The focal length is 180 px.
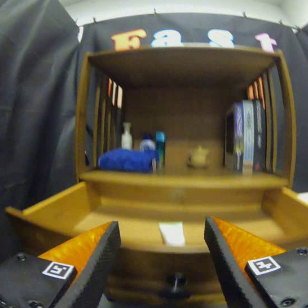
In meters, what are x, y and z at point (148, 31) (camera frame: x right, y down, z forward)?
(-0.062, -1.274, 1.325)

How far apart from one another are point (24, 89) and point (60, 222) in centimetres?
95.6

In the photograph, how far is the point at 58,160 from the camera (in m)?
1.19

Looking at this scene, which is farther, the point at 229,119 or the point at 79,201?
the point at 229,119

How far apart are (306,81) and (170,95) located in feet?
4.21

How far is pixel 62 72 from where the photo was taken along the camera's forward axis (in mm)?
1207

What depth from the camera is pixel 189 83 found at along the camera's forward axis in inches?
28.39

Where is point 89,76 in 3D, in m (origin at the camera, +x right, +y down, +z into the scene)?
(-0.202, -0.272, 0.499)

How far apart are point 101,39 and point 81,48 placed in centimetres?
22.6

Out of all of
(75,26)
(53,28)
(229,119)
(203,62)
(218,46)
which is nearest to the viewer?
(218,46)

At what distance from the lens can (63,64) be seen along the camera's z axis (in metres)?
1.21

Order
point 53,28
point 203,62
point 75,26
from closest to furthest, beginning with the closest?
point 203,62, point 53,28, point 75,26

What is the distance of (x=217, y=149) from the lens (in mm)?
785

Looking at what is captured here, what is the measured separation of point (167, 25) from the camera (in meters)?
1.29

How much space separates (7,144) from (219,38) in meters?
1.75

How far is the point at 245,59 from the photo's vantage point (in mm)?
441

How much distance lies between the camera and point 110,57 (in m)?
0.48

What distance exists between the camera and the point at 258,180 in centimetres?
43.5

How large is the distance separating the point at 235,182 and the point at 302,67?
5.132 ft

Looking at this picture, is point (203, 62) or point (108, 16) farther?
point (108, 16)

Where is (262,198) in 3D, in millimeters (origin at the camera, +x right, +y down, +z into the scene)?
(318, 156, 467)

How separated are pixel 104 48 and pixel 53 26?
0.58 m

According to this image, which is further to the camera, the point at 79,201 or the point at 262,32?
the point at 262,32
